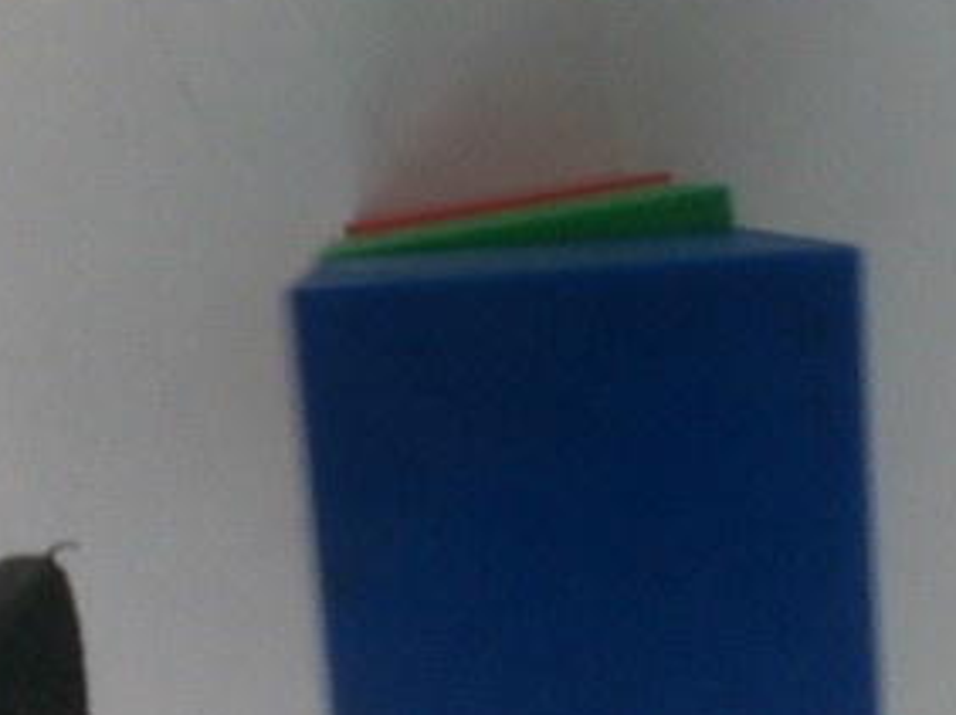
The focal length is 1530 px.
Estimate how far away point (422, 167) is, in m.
0.264
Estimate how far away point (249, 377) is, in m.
0.265
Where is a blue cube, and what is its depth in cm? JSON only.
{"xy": [588, 398], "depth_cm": 15.2}
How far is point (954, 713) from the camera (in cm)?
27.7
